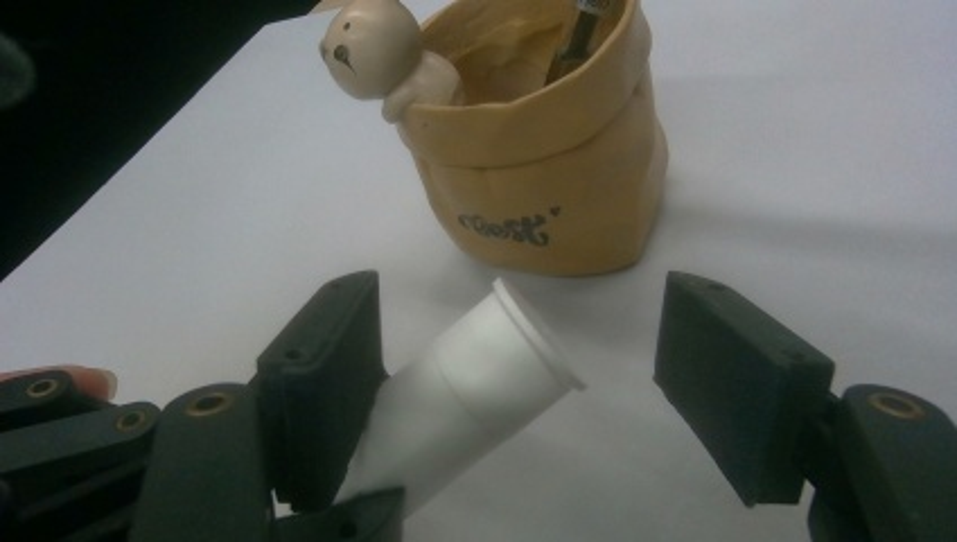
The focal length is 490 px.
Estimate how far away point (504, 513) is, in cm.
13.8
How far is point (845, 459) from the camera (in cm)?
6.1
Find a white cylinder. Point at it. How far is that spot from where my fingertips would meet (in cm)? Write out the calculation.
Where the fingertips would meet: pixel (516, 309), depth ≈ 11.2 cm
White cylinder: pixel (459, 400), depth ≈ 8.9 cm
Forward = object depth - fingertip depth = 8.9 - 11.2 = -2.3 cm
Right of the fingertips ≈ -1.2 cm
Down from the fingertips ≈ 1.5 cm
Total distance = √(forward² + right² + down²) = √((-2.3)² + (-1.2)² + 1.5²) = 3.0 cm
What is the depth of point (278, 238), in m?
0.27
